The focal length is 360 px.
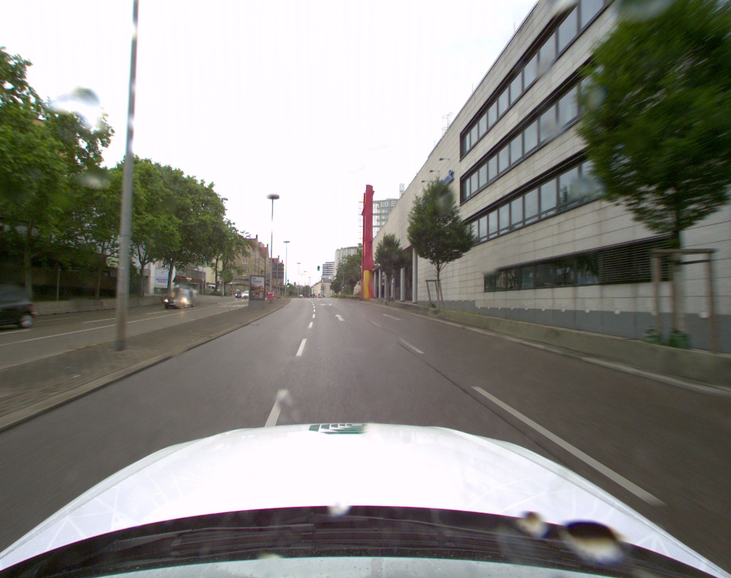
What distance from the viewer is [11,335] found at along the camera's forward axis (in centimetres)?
1105

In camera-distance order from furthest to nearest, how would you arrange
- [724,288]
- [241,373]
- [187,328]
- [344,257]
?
1. [344,257]
2. [187,328]
3. [724,288]
4. [241,373]

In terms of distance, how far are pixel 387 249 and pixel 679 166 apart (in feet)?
101

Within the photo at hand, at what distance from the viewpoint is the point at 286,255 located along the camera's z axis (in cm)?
7512

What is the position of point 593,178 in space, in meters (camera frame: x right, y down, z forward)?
(4.89, -2.37, 8.27)

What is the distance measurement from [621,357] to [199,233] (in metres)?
41.0

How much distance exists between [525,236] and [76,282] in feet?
143

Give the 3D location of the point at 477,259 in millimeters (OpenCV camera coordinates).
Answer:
(7889, -2062, 26764)

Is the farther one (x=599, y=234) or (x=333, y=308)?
(x=333, y=308)

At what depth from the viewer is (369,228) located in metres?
50.8

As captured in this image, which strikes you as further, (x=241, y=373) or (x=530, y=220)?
(x=530, y=220)

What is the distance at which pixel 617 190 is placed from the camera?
8.03 metres

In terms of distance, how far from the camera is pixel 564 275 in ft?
69.4

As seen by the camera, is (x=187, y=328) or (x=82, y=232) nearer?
(x=187, y=328)

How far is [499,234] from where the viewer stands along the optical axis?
24.0m

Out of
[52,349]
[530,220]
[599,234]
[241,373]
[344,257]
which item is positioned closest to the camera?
[241,373]

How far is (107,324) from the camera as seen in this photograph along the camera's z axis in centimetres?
1510

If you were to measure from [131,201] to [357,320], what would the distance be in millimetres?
11684

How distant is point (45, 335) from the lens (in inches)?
437

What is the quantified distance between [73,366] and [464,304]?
2613cm

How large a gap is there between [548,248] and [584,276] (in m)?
2.11

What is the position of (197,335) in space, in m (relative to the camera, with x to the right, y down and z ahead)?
(-5.47, 1.49, 11.24)

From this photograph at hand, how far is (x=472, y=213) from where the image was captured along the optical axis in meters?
27.5
